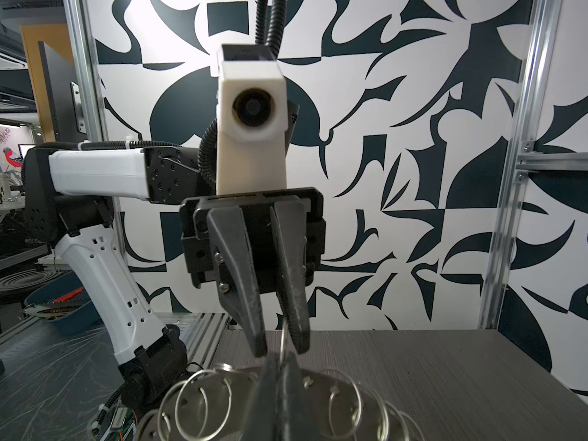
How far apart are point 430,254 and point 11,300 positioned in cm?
180.1

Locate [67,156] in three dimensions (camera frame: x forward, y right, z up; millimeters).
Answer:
(321, -311, 82)

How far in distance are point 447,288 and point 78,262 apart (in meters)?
0.84

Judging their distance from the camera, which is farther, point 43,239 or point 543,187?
point 543,187

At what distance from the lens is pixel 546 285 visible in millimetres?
576

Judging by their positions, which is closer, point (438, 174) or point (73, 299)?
point (438, 174)

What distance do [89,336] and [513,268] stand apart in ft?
3.61

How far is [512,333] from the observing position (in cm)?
65.6

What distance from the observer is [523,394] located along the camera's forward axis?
0.48 m

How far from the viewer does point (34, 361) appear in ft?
1.71

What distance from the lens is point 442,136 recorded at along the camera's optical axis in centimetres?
62.9

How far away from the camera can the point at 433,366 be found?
543mm

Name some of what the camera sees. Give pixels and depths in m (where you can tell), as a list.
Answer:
- blue tub (62,301): 0.675 m
- bird mural (10,156)
- black stool (16,284): 1.176 m

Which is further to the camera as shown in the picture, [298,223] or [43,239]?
[43,239]

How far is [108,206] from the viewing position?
0.38 metres

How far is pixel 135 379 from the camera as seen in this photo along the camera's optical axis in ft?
1.12

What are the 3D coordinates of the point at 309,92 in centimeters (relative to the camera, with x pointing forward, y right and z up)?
(59.8, 3.5, 28.7)

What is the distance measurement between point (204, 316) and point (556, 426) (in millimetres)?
750
